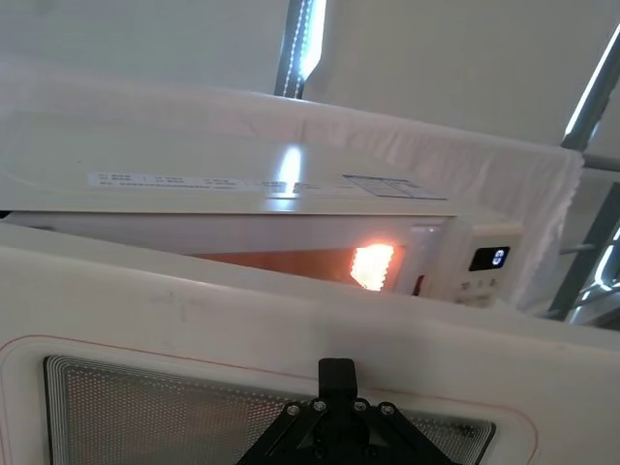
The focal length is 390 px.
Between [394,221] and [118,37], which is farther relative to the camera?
[118,37]

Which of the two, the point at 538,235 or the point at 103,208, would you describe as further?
the point at 538,235

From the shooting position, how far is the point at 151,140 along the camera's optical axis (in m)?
0.362

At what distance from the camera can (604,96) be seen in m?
1.495

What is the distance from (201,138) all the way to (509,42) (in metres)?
1.042

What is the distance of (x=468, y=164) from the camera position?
33.53 inches

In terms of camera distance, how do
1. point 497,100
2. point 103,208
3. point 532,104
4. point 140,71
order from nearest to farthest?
1. point 103,208
2. point 140,71
3. point 497,100
4. point 532,104

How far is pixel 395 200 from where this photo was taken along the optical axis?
341 mm

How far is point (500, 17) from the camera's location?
3.376 ft

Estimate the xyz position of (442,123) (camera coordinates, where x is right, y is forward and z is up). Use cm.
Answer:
(36.0, 107.1, 30.5)

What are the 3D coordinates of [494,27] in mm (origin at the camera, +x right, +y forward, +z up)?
(489, 1029, 555)

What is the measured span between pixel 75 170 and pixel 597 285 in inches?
87.93

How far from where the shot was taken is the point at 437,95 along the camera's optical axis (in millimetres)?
1017

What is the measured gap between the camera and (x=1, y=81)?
1.276ft

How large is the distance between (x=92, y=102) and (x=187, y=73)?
0.289 meters

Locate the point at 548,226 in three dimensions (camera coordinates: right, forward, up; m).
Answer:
(0.722, 1.170, 0.020)

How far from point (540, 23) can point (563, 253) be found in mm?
856

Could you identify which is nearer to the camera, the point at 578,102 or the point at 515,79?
the point at 515,79

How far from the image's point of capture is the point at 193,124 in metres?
0.502

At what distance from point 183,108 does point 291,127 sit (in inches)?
6.33

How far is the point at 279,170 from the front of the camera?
359mm

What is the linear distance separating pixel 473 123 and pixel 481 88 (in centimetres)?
9.9

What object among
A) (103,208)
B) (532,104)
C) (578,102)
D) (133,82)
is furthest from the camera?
(578,102)
